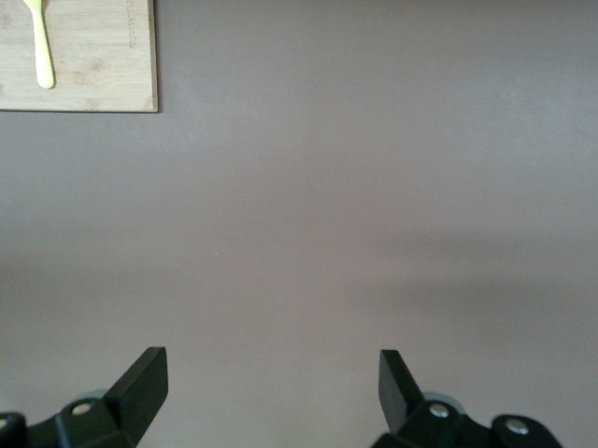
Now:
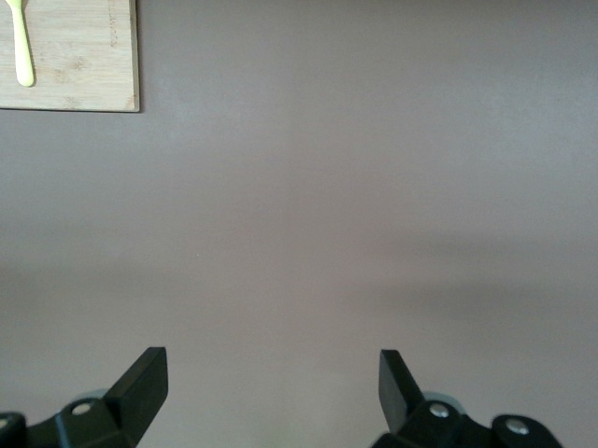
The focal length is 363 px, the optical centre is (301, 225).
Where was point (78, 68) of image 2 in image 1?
[98, 69]
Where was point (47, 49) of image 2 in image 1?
[66, 52]
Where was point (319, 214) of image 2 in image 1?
[337, 211]
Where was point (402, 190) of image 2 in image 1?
[421, 187]
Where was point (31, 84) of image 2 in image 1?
[51, 86]
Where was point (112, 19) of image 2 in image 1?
[131, 20]
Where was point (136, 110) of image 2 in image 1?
[155, 110]
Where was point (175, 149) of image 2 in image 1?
[193, 149]
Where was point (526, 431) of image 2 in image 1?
on the gripper
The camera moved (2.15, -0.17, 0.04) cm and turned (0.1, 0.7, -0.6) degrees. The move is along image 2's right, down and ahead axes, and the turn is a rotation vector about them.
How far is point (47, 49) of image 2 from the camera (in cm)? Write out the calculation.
Match in image 1: (66, 52)
Lens distortion: small
Without the rotation = (66, 52) rotated by (-0.1, -0.7, 0.6) degrees = (62, 49)
Parallax in x = 62 - 47 = 15 px
Pixels from centre = 62 - 301 = -239 px
Depth = (focal length × move right - pixels from centre × move ahead) / parallax = (363 × 2.15 - (-239) × 0.04) / 15 = (780.45 - (-9.56)) / 15 = 790.01 / 15 = 52.7 cm
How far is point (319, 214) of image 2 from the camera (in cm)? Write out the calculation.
Match in image 1: (337, 211)
Lens distortion: small
Without the rotation = (337, 211) rotated by (-0.1, -0.7, 0.6) degrees = (333, 212)
Parallax in x = 333 - 319 = 14 px
Pixels from centre = 333 - 301 = 32 px
Depth = (focal length × move right - pixels from centre × move ahead) / parallax = (363 × 2.15 - 32 × 0.04) / 14 = (780.45 - 1.28) / 14 = 779.17 / 14 = 55.7 cm
